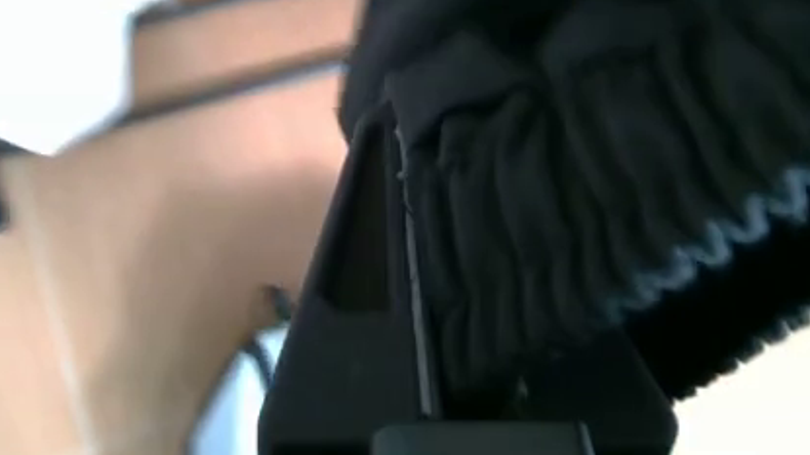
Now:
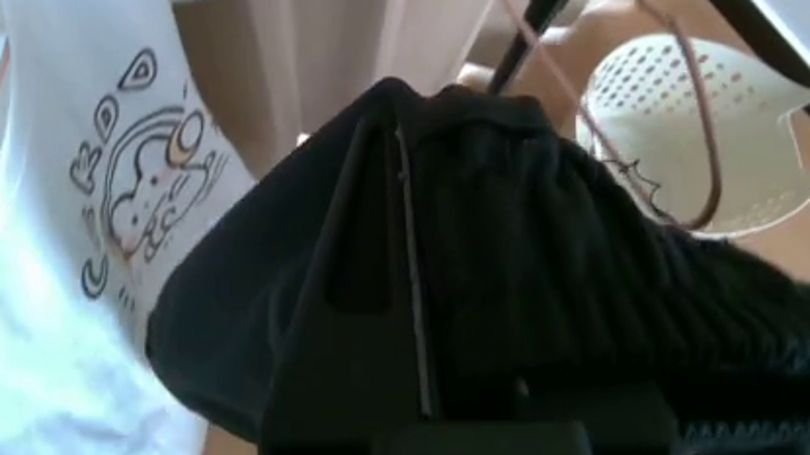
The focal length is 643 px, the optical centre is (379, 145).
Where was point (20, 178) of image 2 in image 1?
out of view
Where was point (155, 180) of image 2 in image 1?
out of view
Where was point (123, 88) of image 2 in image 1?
out of view
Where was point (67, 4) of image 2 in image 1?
out of view
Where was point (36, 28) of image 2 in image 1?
out of view
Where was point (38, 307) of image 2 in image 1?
out of view
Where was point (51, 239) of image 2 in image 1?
out of view
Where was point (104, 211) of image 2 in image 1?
out of view
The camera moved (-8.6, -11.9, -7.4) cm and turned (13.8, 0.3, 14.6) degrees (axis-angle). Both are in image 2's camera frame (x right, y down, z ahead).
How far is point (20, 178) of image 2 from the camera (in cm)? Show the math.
Match in image 1: out of view, so can't triangulate
Depth ≈ 31.2 cm
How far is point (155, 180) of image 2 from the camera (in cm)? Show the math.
Match in image 1: out of view, so can't triangulate
Depth ≈ 53.7 cm
